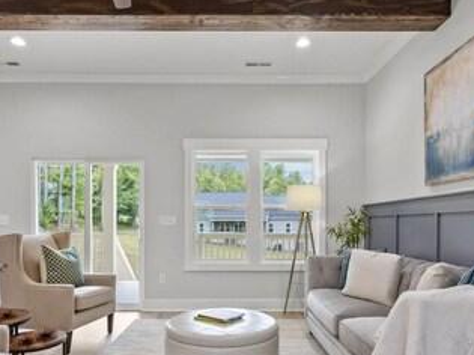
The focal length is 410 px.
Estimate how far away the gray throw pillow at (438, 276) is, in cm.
257.6
